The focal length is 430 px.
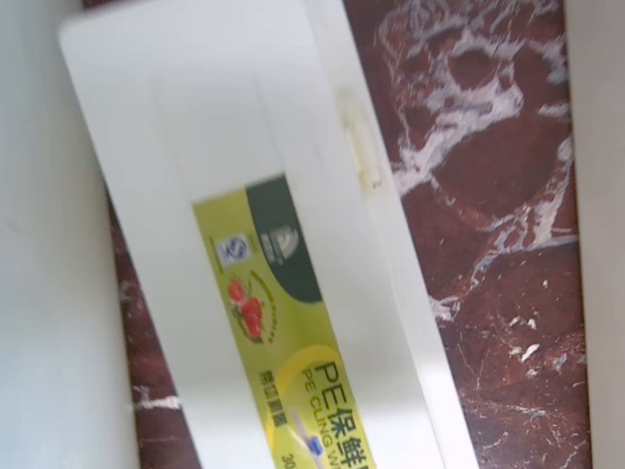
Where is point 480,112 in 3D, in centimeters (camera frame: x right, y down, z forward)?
(9.0, -5.9, 23.4)

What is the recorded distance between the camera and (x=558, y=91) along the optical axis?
23.7 centimetres

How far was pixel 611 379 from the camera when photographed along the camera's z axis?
0.206 metres

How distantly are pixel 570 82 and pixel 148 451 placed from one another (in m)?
0.287

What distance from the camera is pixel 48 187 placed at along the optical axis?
0.177 metres

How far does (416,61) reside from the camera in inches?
9.21

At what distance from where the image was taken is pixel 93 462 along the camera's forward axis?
0.168m

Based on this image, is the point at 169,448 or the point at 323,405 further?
the point at 169,448

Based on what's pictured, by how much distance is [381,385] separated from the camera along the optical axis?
0.439ft

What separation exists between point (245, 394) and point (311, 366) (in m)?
0.022

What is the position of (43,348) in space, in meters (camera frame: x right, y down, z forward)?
(-0.103, 0.042, 0.165)

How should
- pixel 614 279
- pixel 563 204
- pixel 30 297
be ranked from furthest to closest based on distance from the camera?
pixel 563 204
pixel 614 279
pixel 30 297

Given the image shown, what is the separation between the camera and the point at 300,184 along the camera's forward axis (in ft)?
0.448

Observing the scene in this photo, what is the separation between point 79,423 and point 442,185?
198mm

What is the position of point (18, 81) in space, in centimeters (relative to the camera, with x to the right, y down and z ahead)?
(-11.4, -5.4, 17.8)

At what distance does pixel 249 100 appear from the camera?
13.7 cm

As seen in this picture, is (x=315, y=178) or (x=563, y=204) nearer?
(x=315, y=178)

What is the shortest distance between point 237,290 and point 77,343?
8.5 cm

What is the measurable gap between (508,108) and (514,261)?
77mm

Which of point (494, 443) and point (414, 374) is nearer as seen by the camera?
point (414, 374)

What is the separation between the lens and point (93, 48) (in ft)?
0.448

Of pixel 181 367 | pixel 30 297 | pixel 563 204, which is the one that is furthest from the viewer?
pixel 563 204

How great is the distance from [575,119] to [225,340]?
0.694 feet
